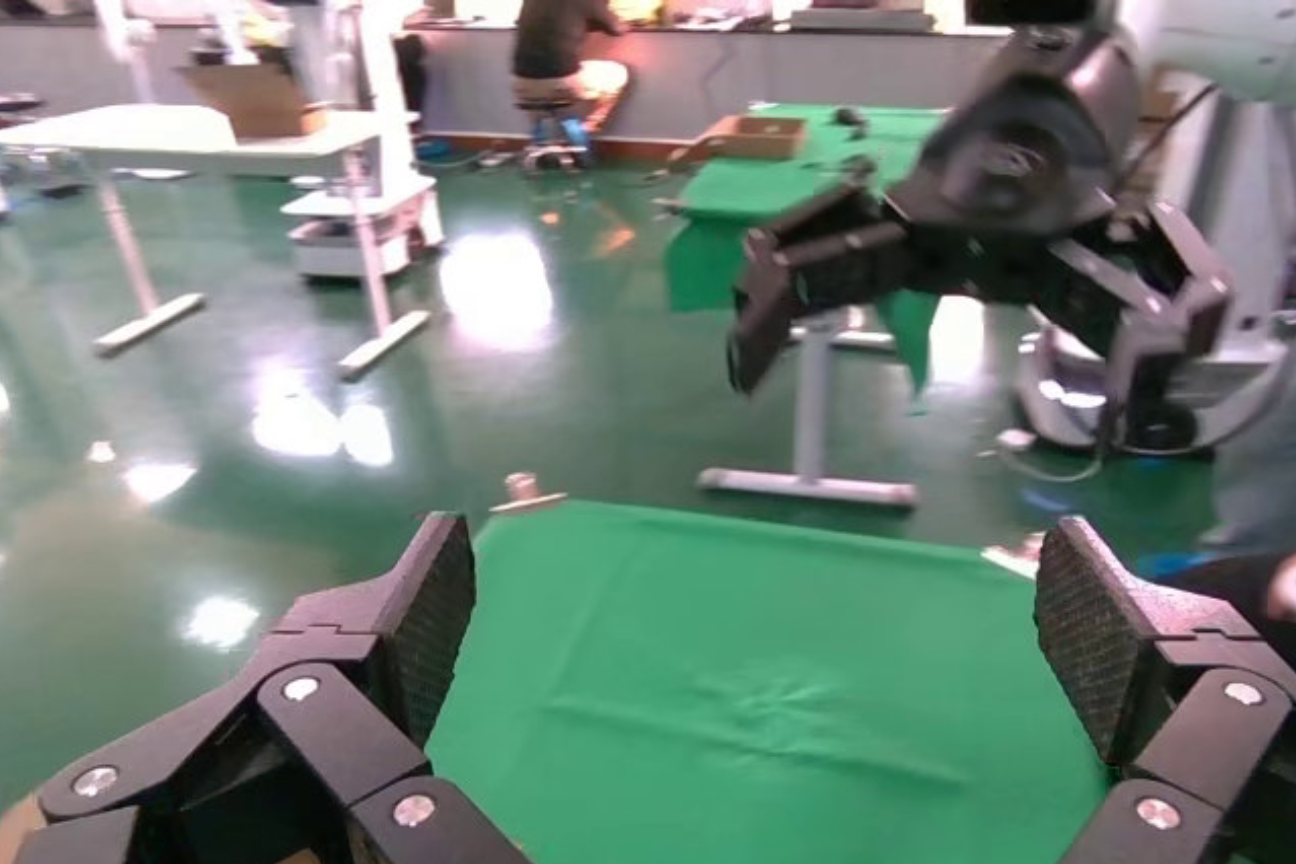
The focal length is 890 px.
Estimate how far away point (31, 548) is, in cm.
212.8
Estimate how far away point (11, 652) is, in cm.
184.7
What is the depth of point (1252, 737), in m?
0.094
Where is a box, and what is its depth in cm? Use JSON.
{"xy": [254, 92], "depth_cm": 257.1}
